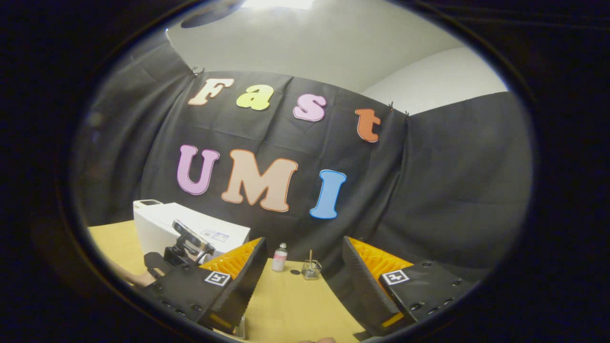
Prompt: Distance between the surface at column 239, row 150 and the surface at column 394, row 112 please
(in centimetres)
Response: Best guess: 105.9 cm.

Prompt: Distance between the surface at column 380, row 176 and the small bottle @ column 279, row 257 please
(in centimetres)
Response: Best guess: 73.4 cm.

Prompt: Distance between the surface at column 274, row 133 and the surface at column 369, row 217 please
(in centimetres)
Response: Best guess: 79.0 cm.

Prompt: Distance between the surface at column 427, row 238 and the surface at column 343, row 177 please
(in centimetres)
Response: Best guess: 59.8 cm.

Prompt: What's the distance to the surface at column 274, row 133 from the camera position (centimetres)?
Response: 80.7 cm or so.

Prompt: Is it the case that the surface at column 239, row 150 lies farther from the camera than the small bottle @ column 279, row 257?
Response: yes

